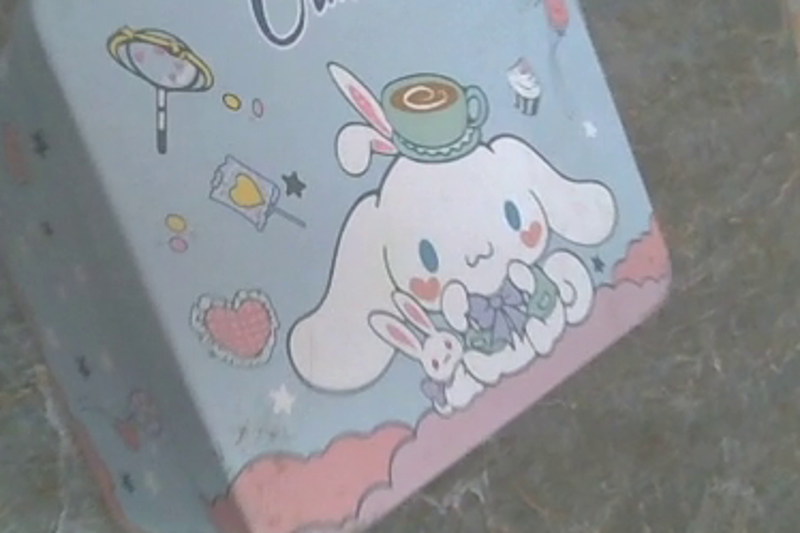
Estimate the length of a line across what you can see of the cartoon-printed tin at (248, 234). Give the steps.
Real size ≈ 18.3 cm
Edges: (30, 319), (611, 95)
Apparent size = sqrt((611 - 30)^2 + (319 - 95)^2) = 623 px
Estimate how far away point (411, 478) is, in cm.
18.7
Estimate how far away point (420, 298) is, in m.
0.198
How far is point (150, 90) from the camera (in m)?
0.164
